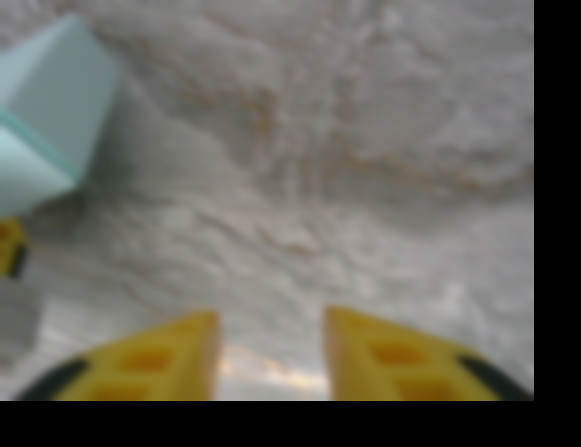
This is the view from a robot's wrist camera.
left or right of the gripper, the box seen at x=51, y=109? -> Left.
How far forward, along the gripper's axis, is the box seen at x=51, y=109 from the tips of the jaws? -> Roughly 7.9 cm.
